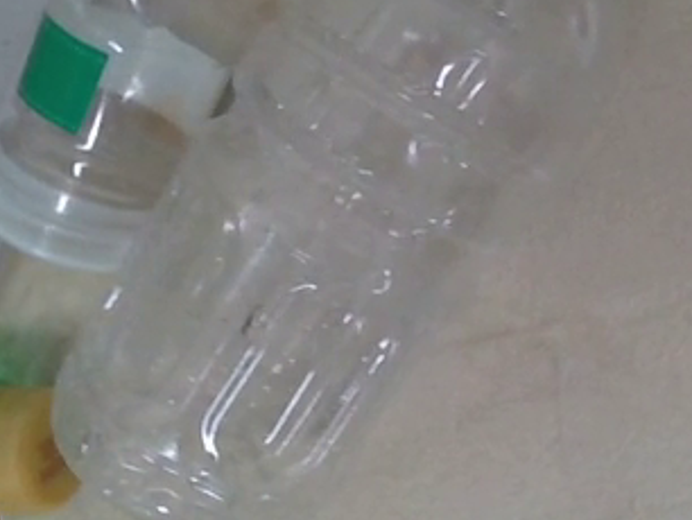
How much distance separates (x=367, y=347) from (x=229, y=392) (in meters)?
0.03

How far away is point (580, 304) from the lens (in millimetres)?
194

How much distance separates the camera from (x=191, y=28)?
0.18 meters

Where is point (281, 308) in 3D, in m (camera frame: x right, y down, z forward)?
(-0.011, 0.008, 0.157)

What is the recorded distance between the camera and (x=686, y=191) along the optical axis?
0.19 m

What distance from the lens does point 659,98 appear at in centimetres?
18.7

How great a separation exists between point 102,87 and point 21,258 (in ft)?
0.25

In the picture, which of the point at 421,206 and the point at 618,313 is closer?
the point at 421,206

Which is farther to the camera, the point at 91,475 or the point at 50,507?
the point at 50,507

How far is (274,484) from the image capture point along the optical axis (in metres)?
0.16

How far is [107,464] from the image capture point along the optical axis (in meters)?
0.17

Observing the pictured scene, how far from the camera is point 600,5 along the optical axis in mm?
159

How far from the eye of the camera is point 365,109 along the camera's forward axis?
0.15 meters

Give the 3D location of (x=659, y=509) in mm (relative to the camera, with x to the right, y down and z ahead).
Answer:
(68, 54, 190)

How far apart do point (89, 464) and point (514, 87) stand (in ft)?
0.34

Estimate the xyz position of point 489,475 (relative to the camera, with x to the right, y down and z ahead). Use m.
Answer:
(0.033, 0.049, 0.202)

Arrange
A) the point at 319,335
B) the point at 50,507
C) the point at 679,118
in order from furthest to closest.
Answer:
the point at 50,507 → the point at 679,118 → the point at 319,335

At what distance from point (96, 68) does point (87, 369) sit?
0.06m

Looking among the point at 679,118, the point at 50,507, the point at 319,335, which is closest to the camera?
the point at 319,335

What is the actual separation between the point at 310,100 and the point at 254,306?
3.7 centimetres

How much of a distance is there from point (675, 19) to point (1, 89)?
15.1cm

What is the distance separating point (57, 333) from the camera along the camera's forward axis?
239 mm

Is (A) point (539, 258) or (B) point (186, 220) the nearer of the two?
(B) point (186, 220)
